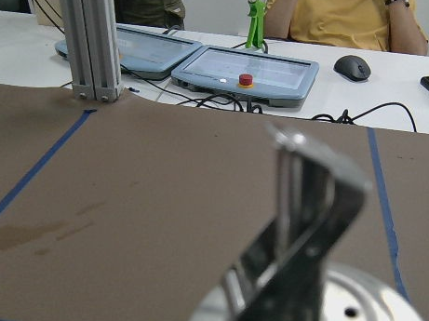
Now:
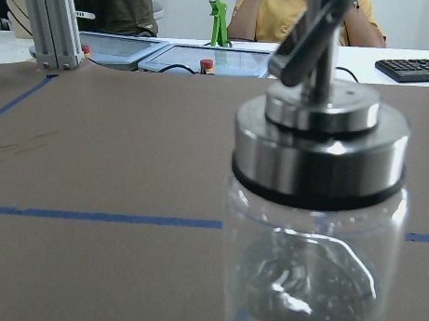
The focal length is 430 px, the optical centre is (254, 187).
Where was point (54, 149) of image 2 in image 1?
[103, 231]
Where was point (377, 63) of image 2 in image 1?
[423, 80]
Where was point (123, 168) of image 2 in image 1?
[181, 267]
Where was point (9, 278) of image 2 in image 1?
out of view
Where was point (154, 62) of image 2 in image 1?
[189, 72]
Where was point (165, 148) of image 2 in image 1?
[223, 234]
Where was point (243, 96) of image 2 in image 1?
hidden
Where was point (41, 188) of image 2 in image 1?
[95, 297]
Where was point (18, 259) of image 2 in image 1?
out of view
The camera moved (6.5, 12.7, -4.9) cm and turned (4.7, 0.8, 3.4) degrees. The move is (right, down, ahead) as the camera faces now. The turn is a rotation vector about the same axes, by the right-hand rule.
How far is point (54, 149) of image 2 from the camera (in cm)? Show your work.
In image 1: (103, 231)
Lens distortion: small
With the camera's turn undone = (103, 231) rotated by (-4.7, -0.8, -3.4) degrees = (98, 277)
Parallax in y = 277 - 149 = 128 px
Pixels from centre = 277 - 187 = 90 px
Depth = (focal length · move down - pixels from centre · move ahead) / parallax = (430 · 12.7 - 90 · (-4.9)) / 128 = (5461 - (-441)) / 128 = 5902 / 128 = 46.1 cm
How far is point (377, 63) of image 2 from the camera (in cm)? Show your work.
In image 1: (423, 80)
Lens distortion: small
With the camera's turn undone = (423, 80) rotated by (-4.7, -0.8, -3.4) degrees = (408, 108)
Parallax in y = 108 - 63 = 45 px
Pixels from centre = 108 - 187 = -79 px
Depth = (focal length · move down - pixels from centre · move ahead) / parallax = (430 · 12.7 - (-79) · (-4.9)) / 45 = (5461 - 387.1) / 45 = 5073.9 / 45 = 112.8 cm
